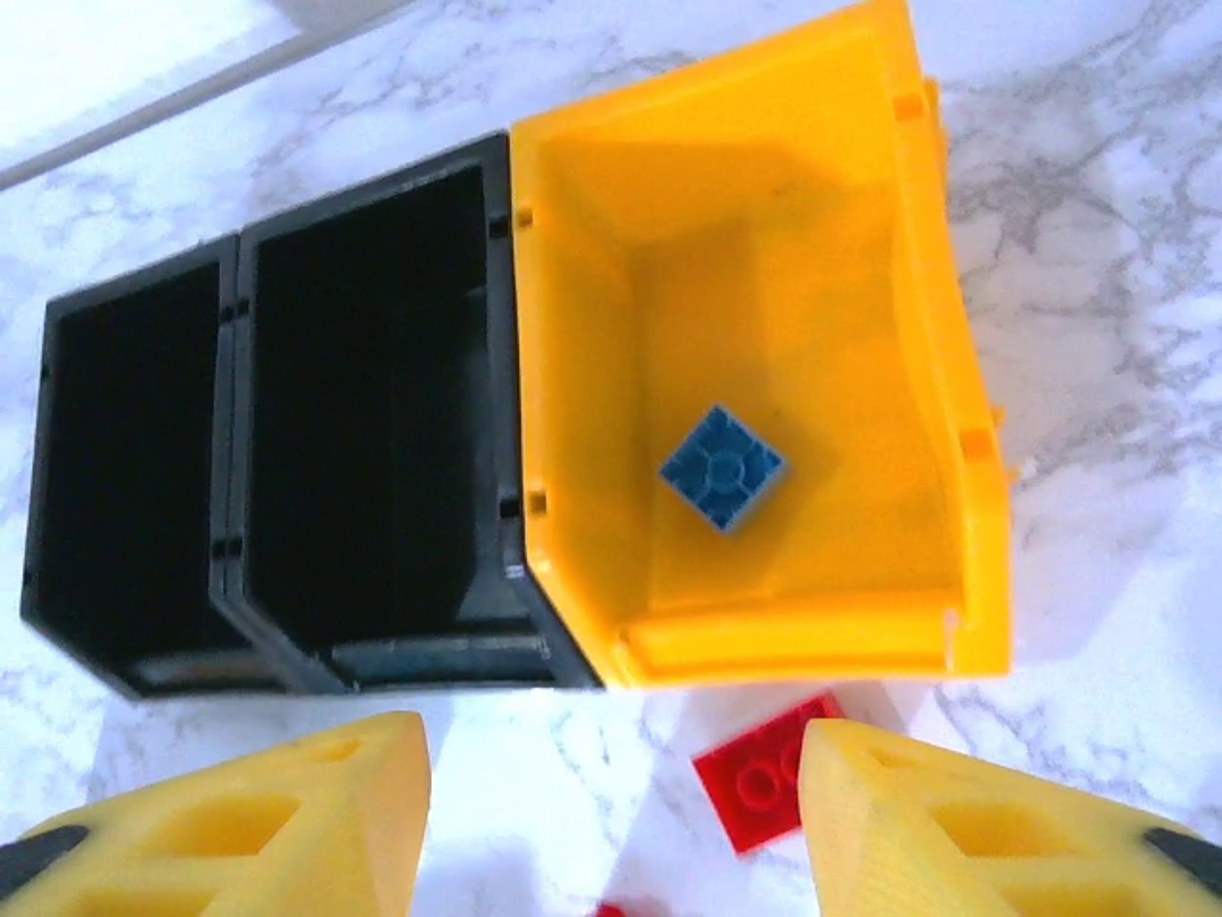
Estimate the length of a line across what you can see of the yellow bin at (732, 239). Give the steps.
Physical size ~ 18.1 cm
Opposite edges: (748, 47), (772, 677)
Size in the image = sqrt((772 - 748)**2 + (677 - 47)**2) = 630 px
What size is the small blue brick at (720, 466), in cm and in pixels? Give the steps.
Physical size ~ 3.1 cm
Opposite edges: (688, 438), (757, 499)
Size in the image = sqrt((757 - 688)**2 + (499 - 438)**2) = 92 px
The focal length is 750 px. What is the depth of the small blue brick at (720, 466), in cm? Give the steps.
Depth = focal length * physical size / size in the image = 750 * 3.1 / 92 = 25.3 cm
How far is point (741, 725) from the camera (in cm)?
25.8
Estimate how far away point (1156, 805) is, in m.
0.208
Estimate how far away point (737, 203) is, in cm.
27.5
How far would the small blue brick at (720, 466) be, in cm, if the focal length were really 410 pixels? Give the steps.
Depth = focal length * physical size / size in the image = 410 * 3.1 / 92 = 13.8 cm
